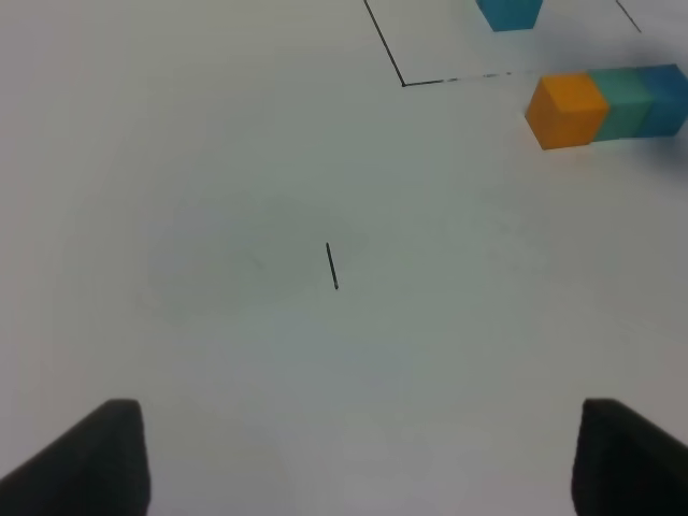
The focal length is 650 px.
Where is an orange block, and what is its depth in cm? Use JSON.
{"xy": [567, 112], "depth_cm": 49.6}
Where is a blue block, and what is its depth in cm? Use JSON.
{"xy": [664, 83], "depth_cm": 50.8}
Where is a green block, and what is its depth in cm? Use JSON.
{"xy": [621, 86], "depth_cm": 50.3}
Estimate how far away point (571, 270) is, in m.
0.446
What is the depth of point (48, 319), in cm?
39.9
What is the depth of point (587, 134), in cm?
51.3
